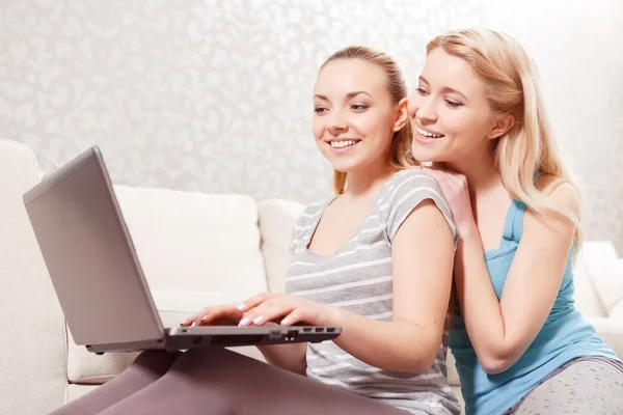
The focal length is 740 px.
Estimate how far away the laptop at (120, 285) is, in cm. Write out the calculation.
Opposite edges: (75, 158), (323, 341)
Real span ≈ 36.7 cm
Apparent span = √((323 − 75)² + (341 − 158)²) = 308 px
Distance from the camera = focal length × real span / apparent span = 740 × 36.7 / 308 = 88.2 cm
